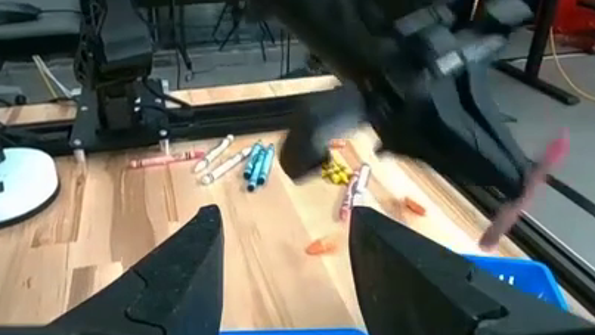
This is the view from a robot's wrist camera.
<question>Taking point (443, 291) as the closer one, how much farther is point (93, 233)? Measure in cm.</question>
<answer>38.8</answer>
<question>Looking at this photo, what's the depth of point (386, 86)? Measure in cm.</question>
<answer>26.0</answer>
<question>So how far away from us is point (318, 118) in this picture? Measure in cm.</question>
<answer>22.7</answer>
